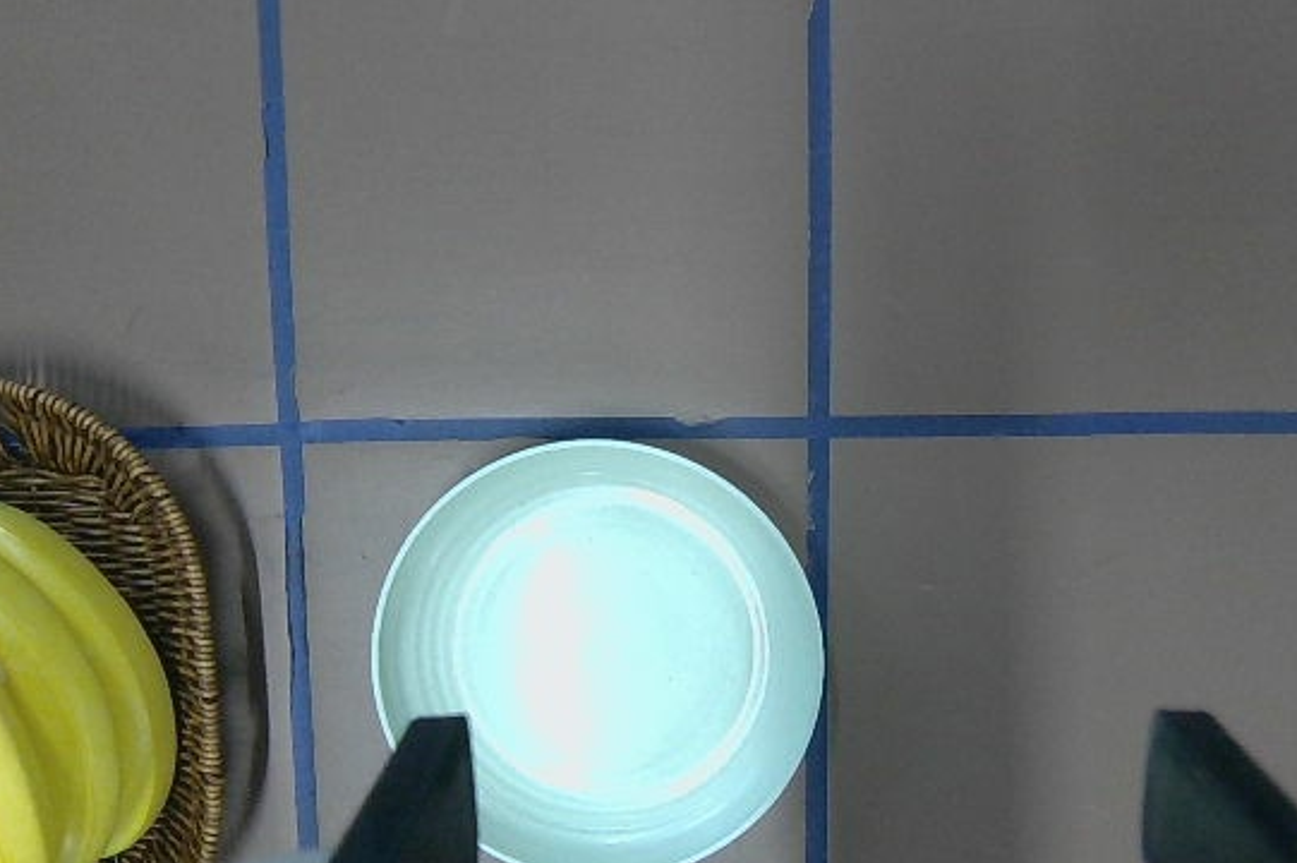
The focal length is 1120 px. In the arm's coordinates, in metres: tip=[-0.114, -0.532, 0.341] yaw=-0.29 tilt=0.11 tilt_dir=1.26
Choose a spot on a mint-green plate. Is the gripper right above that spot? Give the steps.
Mint-green plate: at (593, 600)
Spot straight below the gripper: (769, 483)
Offset right in the image: about -0.080 m
Offset up in the image: about -0.051 m
Image right, in the arm's axes = (cos(yaw), sin(yaw)) = (cos(-0.29), sin(-0.29)) = (0.958, -0.286)
Image up, in the arm's axes = (-sin(yaw), cos(yaw)) = (0.286, 0.958)
Move = offset right * image right + offset up * image up = -0.080 * (0.958, -0.286) + (-0.051) * (0.286, 0.958) = (-0.091, -0.026) m
Goal = tip + move = (-0.114, -0.532) + (-0.091, -0.026) = (-0.205, -0.558) m
Length of the move = sqrt((-0.091)^2 + (-0.026)^2) = 0.095 m
Lined up (within 0.02 m)? 0.095 >= 0.02, so no
